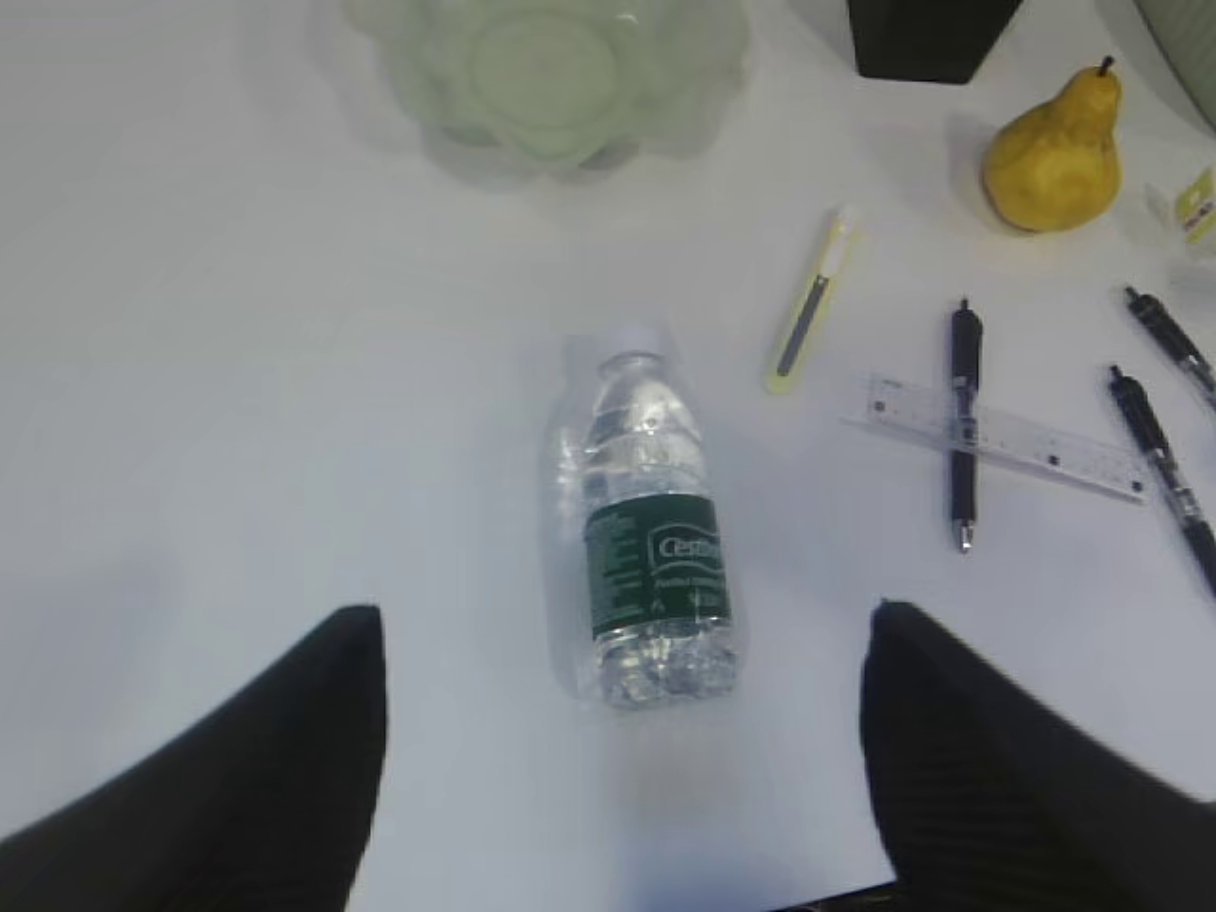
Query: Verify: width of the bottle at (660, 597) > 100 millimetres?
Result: no
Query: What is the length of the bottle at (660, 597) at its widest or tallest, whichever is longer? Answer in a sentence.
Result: The estimated length of the bottle at (660, 597) is 171 millimetres.
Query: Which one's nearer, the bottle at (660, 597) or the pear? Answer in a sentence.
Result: Comparing the bottle at (660, 597) and the pear, the smaller distance from the camera belongs to the bottle.
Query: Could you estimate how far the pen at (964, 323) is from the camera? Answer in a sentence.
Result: The depth at the pen at (964, 323) is 516 millimetres.
